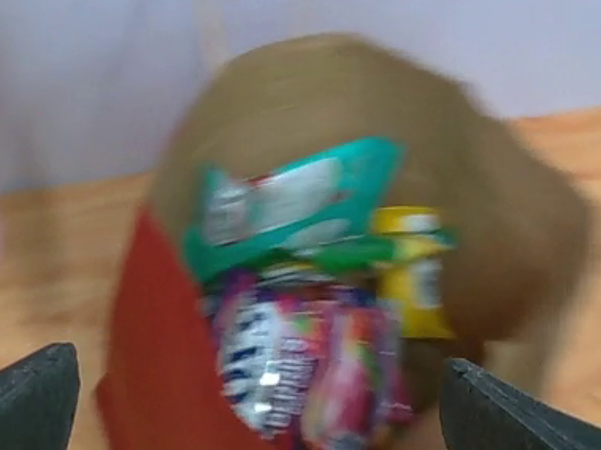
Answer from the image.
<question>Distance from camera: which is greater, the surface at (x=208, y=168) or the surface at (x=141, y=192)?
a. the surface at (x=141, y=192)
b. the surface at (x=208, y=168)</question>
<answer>a.</answer>
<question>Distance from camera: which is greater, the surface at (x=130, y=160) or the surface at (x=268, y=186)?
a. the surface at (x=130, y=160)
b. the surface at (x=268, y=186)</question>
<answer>a.</answer>
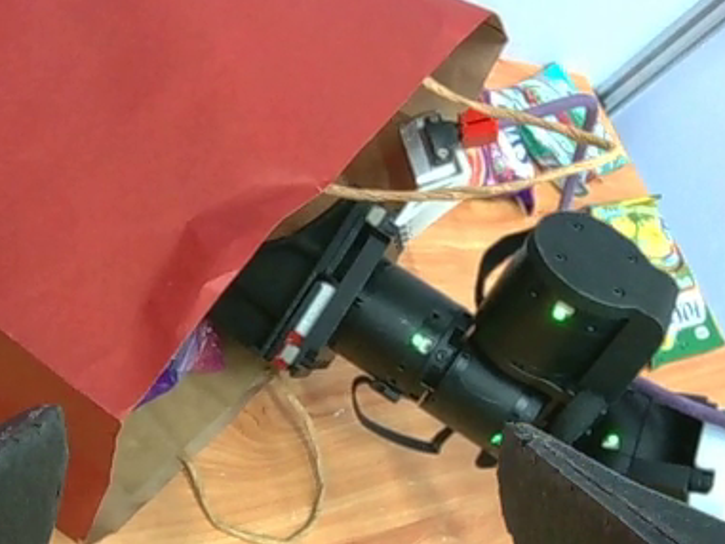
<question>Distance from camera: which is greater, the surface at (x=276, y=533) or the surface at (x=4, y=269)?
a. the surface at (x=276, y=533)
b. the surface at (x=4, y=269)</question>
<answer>a.</answer>
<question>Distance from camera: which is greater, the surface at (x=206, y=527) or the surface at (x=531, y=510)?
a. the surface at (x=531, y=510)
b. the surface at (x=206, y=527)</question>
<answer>b.</answer>
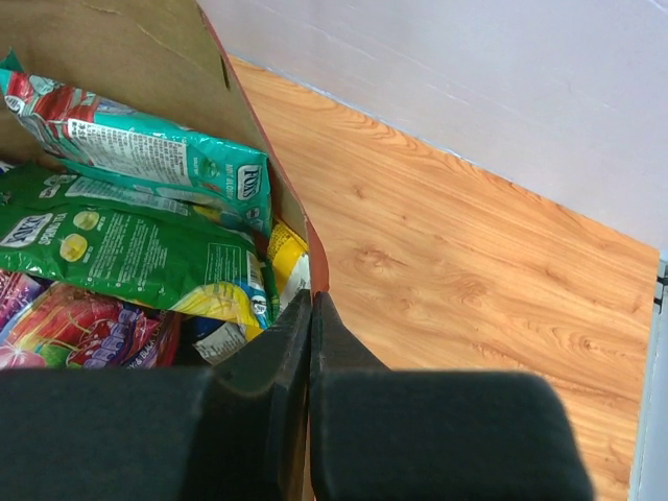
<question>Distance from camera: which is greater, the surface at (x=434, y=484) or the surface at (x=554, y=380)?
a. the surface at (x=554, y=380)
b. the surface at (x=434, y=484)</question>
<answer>a.</answer>
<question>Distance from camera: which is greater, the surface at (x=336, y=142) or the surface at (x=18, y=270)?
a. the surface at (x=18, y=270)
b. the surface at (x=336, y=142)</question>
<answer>b.</answer>
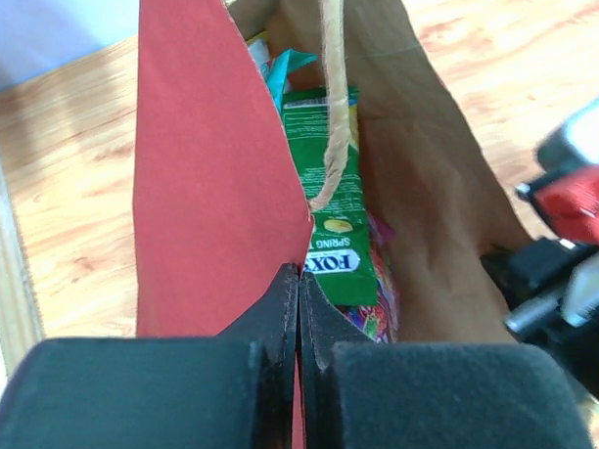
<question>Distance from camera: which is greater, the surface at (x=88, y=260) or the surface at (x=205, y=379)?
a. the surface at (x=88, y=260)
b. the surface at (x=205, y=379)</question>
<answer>a.</answer>
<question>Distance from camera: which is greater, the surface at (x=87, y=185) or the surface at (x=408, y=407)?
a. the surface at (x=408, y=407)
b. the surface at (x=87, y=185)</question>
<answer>b.</answer>
